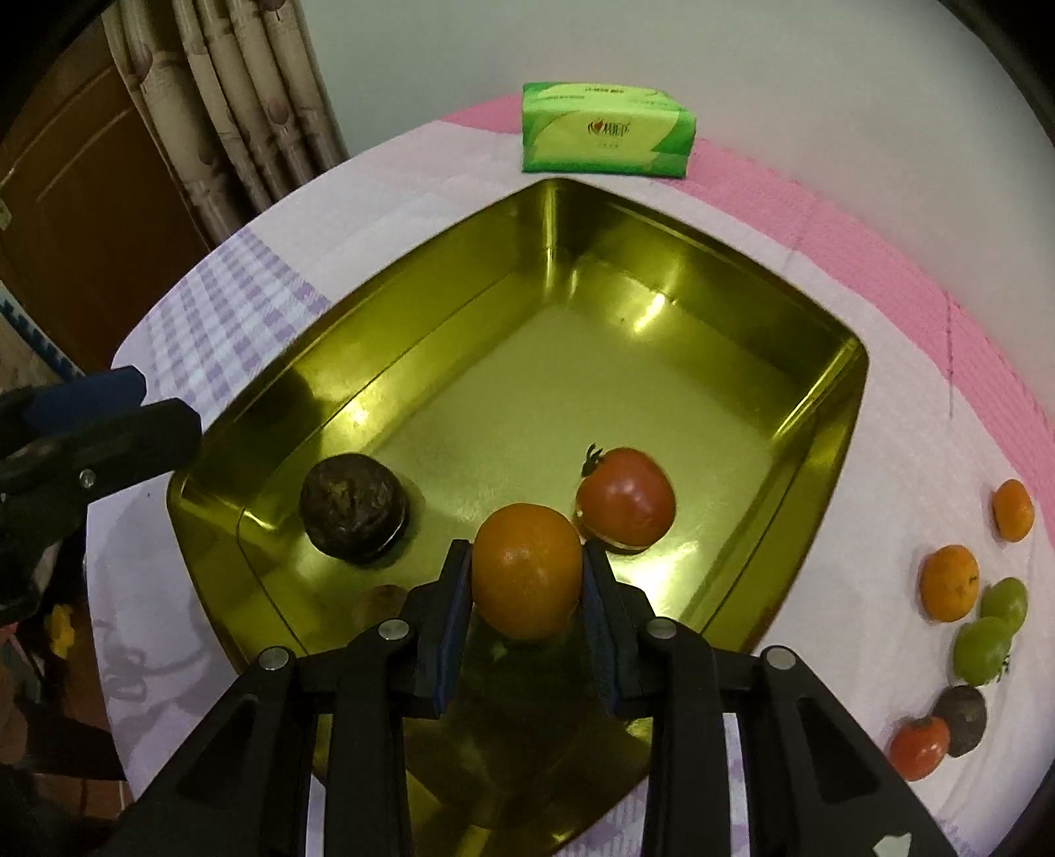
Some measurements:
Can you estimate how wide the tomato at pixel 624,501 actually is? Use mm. Around 32 mm
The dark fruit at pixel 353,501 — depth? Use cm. Around 12.7 cm
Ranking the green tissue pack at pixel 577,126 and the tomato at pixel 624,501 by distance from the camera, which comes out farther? The green tissue pack
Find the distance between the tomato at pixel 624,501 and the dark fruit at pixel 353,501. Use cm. Around 8.8 cm
